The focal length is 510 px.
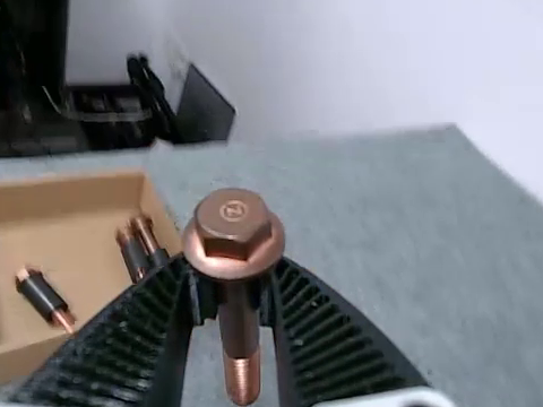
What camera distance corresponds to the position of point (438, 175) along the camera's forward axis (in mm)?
648

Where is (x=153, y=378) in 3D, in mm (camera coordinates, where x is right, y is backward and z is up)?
(-20, -88, -29)

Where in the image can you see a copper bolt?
(232, 235)

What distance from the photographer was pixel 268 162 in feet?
1.985

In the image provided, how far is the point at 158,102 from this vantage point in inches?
63.26

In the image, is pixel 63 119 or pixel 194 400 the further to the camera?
pixel 63 119

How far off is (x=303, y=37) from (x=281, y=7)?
0.098 metres

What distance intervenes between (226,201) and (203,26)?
1314 mm

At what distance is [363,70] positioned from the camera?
878 mm

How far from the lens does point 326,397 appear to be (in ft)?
0.281

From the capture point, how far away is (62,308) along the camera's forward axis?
0.367 meters

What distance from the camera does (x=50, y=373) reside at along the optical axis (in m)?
0.086

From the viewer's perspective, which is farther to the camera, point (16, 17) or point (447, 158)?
point (16, 17)

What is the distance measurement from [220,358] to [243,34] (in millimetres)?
935

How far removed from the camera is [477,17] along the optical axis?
0.685 metres

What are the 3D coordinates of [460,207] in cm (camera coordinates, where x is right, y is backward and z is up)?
(21.7, -60.2, -0.4)

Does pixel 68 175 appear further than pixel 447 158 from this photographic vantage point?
No

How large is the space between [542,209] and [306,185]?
289mm
